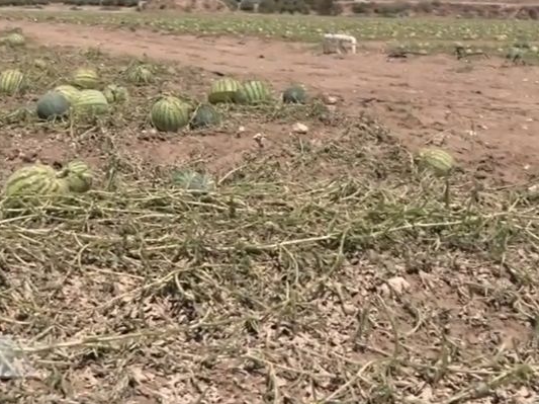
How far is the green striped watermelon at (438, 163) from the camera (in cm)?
695.7
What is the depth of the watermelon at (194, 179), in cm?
566.0
